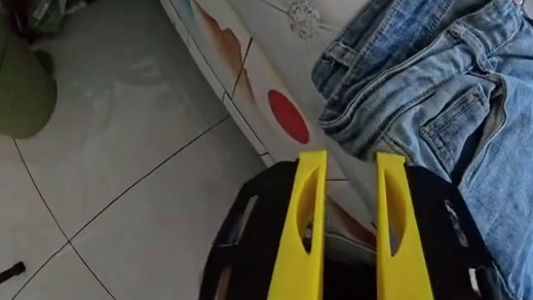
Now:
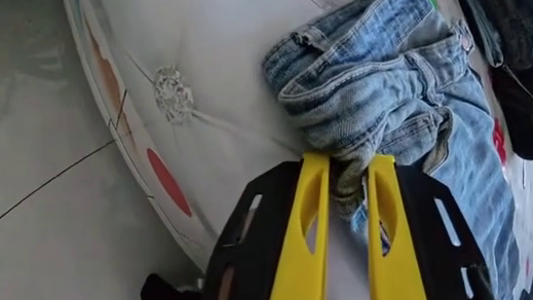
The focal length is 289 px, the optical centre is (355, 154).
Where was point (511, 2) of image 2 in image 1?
out of view
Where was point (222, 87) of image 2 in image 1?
[339, 7]
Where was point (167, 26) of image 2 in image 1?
out of view
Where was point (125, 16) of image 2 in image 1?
out of view
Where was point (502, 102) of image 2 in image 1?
out of view
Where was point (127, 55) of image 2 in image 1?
[262, 1]
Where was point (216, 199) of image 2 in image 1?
hidden
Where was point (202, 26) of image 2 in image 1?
out of view
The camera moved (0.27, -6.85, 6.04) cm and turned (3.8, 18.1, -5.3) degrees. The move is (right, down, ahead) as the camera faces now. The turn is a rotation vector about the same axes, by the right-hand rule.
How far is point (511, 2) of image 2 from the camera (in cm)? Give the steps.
Same point in image 1: out of view, so can't triangulate
Depth by eye ~ 47.0 cm
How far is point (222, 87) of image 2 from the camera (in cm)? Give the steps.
Same point in image 1: (339, 7)
Lens distortion: too large to triangulate
Depth by eye ~ 14.1 cm
